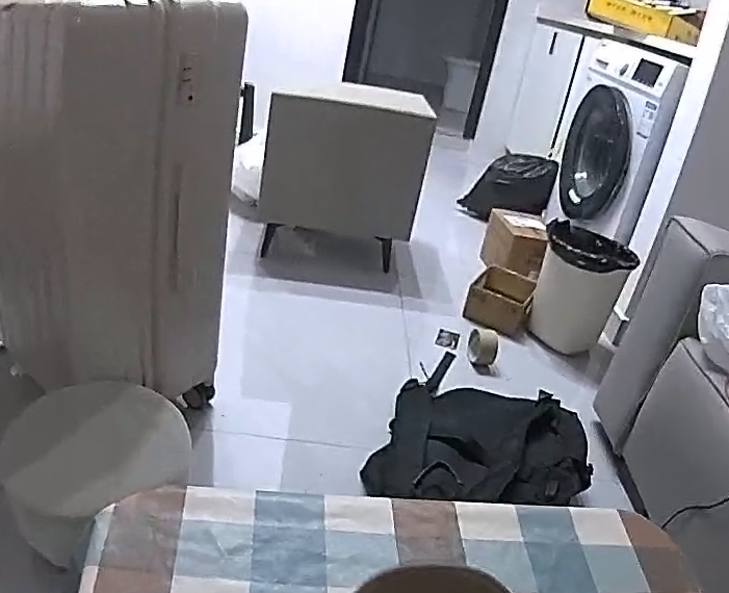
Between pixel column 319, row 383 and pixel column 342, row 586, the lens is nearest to pixel column 342, row 586.
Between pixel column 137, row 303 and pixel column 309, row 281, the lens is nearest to pixel column 137, row 303.
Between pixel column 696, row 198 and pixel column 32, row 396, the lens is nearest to pixel column 32, row 396.
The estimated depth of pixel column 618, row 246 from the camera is 163 cm.
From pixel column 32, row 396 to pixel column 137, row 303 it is 38 cm.
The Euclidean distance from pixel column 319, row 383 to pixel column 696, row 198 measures 110 cm.
